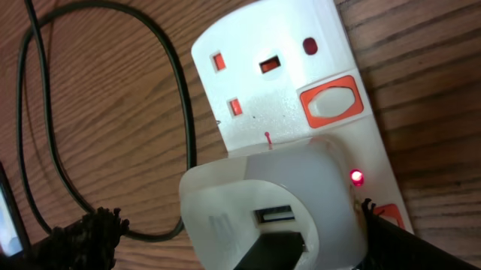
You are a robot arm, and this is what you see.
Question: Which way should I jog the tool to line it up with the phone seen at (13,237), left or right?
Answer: left

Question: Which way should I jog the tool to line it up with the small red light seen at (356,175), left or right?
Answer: right

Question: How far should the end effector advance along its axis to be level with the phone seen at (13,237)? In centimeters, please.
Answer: 15.8 cm

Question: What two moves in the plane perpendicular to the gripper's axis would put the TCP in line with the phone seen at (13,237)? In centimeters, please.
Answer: left by 29.5 cm, down by 18.4 cm

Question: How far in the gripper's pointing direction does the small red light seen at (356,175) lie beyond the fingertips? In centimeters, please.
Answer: 0.9 cm

